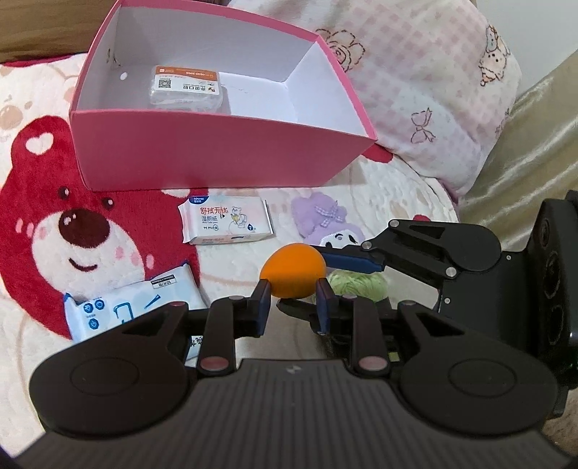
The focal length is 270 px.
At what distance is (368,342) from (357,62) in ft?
1.410

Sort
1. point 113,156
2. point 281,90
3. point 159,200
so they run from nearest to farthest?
1. point 113,156
2. point 159,200
3. point 281,90

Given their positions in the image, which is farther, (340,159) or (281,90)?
(281,90)

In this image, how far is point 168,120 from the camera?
0.160 m

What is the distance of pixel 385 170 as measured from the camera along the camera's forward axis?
44.5 cm

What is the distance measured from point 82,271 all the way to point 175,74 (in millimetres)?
235

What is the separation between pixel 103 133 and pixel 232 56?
0.254 metres

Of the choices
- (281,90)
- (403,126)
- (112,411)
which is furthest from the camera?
(403,126)

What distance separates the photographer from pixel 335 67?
311mm

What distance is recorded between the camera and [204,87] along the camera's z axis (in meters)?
0.276

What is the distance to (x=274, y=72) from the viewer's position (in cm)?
37.8

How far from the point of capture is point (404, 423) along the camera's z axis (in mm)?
40

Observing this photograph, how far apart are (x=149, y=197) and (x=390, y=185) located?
0.363m

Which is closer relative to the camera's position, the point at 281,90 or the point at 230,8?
the point at 230,8

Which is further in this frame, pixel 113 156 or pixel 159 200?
pixel 159 200

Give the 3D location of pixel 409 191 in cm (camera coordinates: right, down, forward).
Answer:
(21.3, -5.7, 46.2)

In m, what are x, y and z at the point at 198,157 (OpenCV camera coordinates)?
(-0.079, -0.055, 0.214)

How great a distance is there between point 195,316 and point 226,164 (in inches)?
6.87

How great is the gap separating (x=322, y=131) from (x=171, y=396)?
225 mm

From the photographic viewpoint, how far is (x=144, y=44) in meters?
0.249

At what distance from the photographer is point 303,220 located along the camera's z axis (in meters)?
0.292

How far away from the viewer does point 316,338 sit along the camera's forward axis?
256 mm

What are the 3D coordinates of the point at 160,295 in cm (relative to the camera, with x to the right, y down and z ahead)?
(-10.2, 5.6, 18.6)
